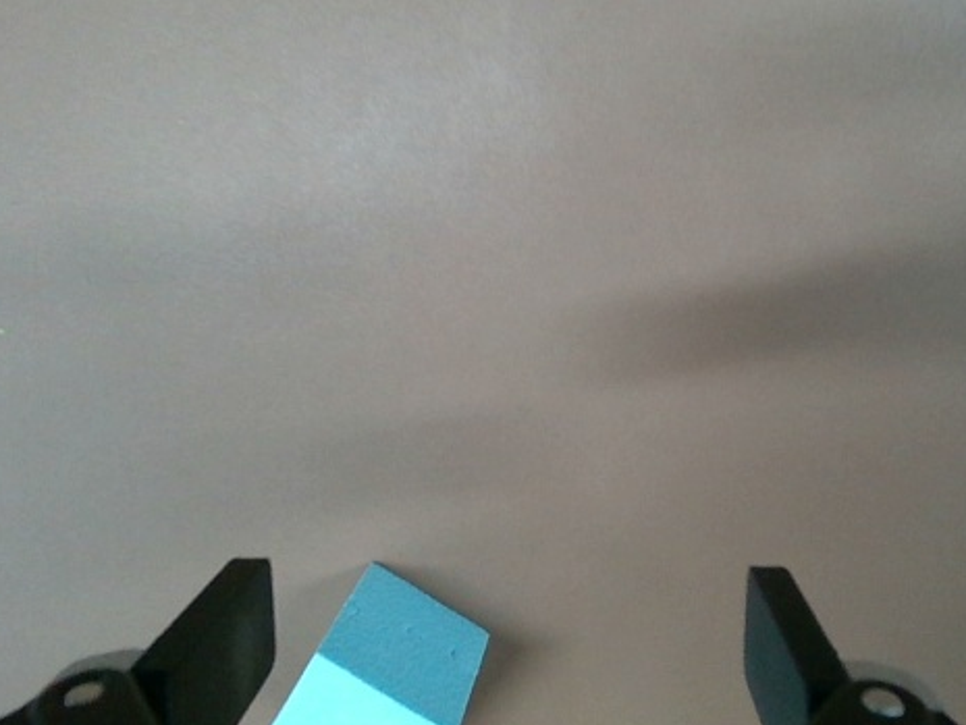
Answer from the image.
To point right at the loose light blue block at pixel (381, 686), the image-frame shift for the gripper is down.
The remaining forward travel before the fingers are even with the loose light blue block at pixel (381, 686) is 11.6cm.
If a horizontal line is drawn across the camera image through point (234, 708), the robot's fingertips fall above it.
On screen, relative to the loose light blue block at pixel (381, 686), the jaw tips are higher.
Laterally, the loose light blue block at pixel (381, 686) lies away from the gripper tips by 5.4cm left.
